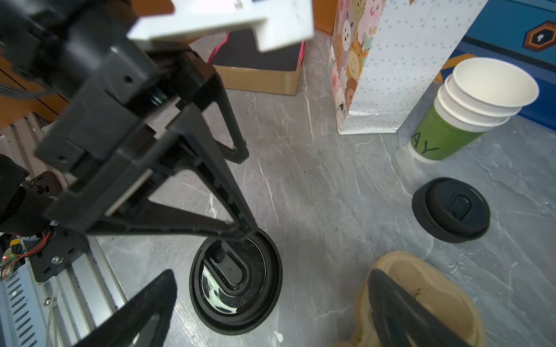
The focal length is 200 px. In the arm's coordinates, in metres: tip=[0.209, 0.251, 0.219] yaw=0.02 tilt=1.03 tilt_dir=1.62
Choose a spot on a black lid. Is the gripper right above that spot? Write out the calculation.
Black lid: at (450, 207)
Spot straight below the gripper: (279, 289)
Gap right in the image ≈ 0.246 m
Gap up in the image ≈ 0.099 m
Image right, in the arm's axes = (cos(yaw), sin(yaw)) = (cos(0.02), sin(0.02)) = (1.000, 0.020)
Image up, in the arm's axes = (-sin(yaw), cos(yaw)) = (-0.020, 1.000)
Move = gap right * image right + gap up * image up = 0.246 * (1.000, 0.020) + 0.099 * (-0.020, 1.000) = (0.244, 0.104) m
Target = tip + move = (0.209, 0.251) + (0.244, 0.104) = (0.453, 0.355) m
Length of the move = sqrt(0.244^2 + 0.104^2) = 0.265 m
Lined up (within 0.02 m)? 0.265 >= 0.02, so no
